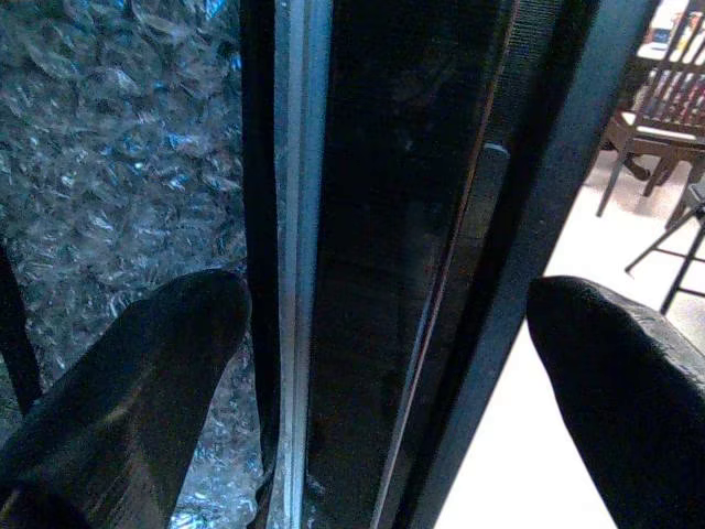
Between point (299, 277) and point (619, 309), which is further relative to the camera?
point (299, 277)

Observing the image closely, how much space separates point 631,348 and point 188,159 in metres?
0.089

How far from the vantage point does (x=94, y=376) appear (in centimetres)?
6.0

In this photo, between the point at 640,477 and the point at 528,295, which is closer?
the point at 640,477

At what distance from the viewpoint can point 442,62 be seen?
75 millimetres

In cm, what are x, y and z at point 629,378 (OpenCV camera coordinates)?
(4.3, 1.9, 6.9)

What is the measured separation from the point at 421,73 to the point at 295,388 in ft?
0.282

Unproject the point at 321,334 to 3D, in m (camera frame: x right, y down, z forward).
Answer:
(-0.008, 0.018, 0.107)

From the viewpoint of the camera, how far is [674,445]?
60mm

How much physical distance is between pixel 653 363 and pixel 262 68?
79 millimetres

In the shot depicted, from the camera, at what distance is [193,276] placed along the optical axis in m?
0.087

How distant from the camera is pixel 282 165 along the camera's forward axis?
86 millimetres

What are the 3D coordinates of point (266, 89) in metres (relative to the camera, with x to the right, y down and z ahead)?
(-0.016, -0.031, 0.079)

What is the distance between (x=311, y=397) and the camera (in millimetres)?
123

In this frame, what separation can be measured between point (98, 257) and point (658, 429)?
11.2 cm

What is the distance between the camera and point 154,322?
7.0 cm

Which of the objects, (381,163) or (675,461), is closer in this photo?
(675,461)

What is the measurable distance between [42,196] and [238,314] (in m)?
0.049

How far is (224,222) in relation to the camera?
99 mm

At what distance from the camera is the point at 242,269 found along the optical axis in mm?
101

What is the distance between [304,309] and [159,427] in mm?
45
